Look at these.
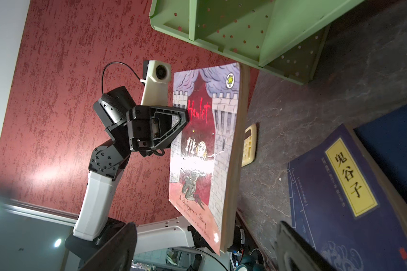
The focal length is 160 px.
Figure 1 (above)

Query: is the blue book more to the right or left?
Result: right
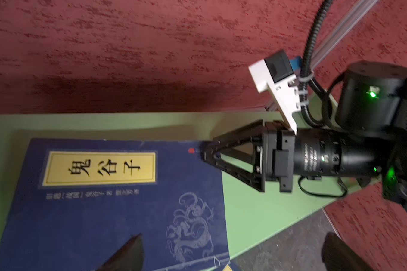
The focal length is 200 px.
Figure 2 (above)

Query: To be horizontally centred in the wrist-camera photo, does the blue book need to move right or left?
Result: right
